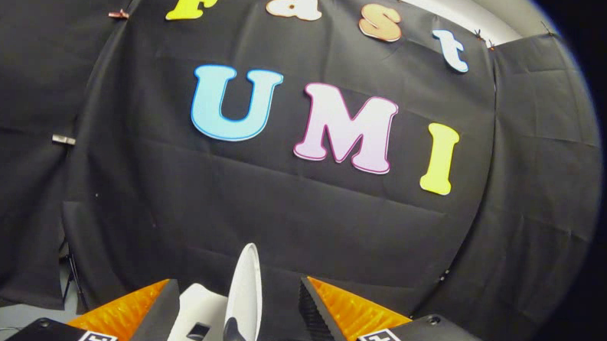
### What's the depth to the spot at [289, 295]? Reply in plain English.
The z-distance from the camera to the spot at [289, 295] is 38.4 inches.

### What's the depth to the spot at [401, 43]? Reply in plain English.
The z-distance from the camera to the spot at [401, 43] is 36.6 inches.

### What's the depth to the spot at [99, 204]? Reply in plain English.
The z-distance from the camera to the spot at [99, 204] is 33.3 inches.

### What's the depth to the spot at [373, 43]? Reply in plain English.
The z-distance from the camera to the spot at [373, 43] is 36.1 inches.

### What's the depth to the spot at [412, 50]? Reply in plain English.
The z-distance from the camera to the spot at [412, 50] is 36.8 inches.

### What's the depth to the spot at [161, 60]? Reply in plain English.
The z-distance from the camera to the spot at [161, 60] is 32.6 inches.

